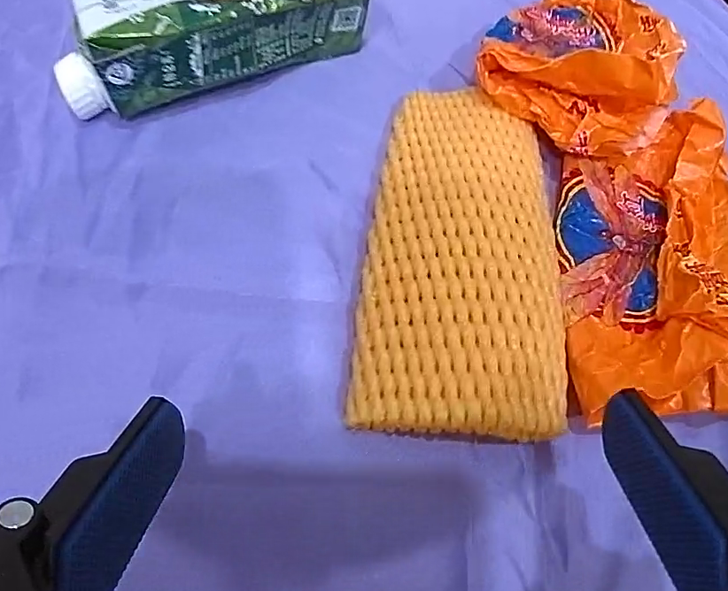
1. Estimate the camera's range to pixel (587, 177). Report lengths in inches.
8 inches.
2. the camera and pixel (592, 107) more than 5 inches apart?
Yes.
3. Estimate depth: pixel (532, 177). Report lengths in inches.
Close to 7 inches.
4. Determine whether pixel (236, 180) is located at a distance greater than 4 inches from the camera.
Yes.
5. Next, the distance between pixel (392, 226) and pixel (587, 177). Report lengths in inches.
Best guess: 3 inches.
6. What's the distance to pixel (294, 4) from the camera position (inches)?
Its depth is about 7 inches.
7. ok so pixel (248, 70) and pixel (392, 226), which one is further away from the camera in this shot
Pixel (248, 70) is the more distant one.
